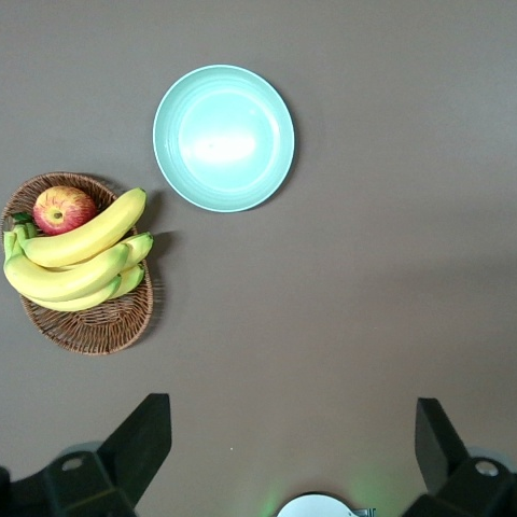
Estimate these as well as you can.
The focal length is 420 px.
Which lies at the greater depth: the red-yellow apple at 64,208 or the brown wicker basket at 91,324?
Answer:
the brown wicker basket
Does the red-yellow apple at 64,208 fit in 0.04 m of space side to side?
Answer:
no
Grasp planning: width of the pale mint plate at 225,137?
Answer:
0.198 m
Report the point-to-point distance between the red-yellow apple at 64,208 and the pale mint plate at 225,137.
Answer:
0.239 m
